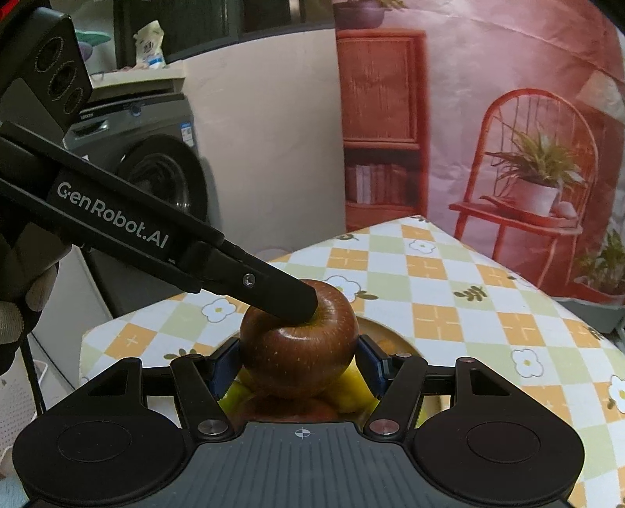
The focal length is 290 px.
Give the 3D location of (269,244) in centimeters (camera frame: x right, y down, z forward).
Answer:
(-12.8, -12.6, 127.7)

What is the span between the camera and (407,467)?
44 mm

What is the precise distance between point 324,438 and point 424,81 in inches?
28.08

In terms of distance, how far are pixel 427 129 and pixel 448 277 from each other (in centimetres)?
42.2

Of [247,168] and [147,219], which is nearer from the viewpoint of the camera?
[147,219]

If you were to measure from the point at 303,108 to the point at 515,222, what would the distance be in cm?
77.6

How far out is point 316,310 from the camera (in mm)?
129

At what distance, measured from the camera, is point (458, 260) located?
0.386m

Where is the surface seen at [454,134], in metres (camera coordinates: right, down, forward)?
(0.370, -0.327, 0.561)

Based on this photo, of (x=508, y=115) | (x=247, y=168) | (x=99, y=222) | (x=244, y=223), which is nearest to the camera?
(x=99, y=222)

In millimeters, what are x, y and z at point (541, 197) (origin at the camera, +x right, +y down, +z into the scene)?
(640, -198, 551)

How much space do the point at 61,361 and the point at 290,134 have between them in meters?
1.091

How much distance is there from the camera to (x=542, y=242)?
60.4 cm

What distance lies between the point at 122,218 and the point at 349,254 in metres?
0.362

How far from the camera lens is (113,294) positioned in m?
0.827

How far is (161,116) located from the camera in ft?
2.812

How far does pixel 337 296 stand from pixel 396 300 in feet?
0.691

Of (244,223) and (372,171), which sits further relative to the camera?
(244,223)

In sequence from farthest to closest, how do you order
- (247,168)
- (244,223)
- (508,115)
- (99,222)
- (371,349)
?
(244,223) > (247,168) > (508,115) > (371,349) > (99,222)

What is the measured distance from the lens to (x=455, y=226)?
2.266ft

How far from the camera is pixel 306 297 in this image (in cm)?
11.9

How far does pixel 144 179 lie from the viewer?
946 mm

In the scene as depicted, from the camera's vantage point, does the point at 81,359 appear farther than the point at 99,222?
Yes
